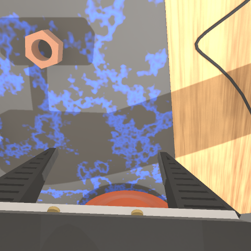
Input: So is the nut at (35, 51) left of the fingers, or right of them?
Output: Left, as far as I can tell.
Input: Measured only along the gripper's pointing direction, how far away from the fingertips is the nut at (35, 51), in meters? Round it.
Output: Roughly 0.10 m ahead of the tips.
